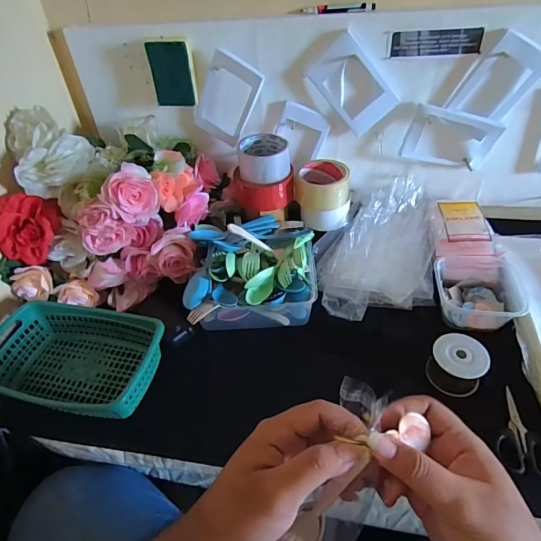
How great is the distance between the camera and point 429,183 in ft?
2.385

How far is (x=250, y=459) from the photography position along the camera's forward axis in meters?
0.268

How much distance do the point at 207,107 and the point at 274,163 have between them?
0.182 metres

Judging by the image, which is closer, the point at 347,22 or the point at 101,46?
the point at 347,22

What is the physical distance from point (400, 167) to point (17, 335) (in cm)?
70.3

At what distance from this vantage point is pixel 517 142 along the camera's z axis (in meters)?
0.671

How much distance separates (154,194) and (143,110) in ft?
0.801

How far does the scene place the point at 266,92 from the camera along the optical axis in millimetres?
680

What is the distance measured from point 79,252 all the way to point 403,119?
590 mm

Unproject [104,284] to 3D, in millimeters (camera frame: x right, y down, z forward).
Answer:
(-271, 23, 634)

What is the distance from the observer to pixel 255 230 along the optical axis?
0.670 m

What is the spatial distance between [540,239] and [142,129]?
0.713m

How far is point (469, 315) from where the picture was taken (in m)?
0.580

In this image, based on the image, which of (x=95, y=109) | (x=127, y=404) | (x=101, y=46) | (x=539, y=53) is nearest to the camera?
(x=127, y=404)

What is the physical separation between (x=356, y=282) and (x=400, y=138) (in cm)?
26.6

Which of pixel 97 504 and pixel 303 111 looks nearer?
pixel 97 504

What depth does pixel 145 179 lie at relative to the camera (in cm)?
57.8

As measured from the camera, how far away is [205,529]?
260 millimetres

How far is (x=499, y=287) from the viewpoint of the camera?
623 mm

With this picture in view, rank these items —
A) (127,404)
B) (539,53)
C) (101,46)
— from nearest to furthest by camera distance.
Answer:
(127,404) → (539,53) → (101,46)

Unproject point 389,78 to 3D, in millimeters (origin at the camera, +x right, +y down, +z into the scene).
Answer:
(193, -311, 627)

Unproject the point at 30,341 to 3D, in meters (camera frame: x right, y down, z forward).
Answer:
(-0.377, 0.111, 0.610)

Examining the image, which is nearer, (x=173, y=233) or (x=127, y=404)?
(x=127, y=404)
